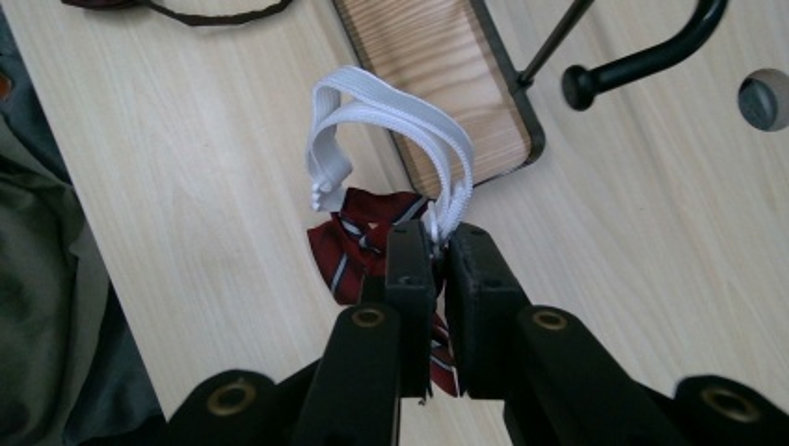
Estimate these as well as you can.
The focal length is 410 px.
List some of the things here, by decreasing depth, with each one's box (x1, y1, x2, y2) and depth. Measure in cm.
- green cloth: [0, 123, 110, 446]; 35.1 cm
- wooden tray: [335, 0, 543, 197]; 29.7 cm
- black metal hook: [562, 0, 728, 112]; 11.6 cm

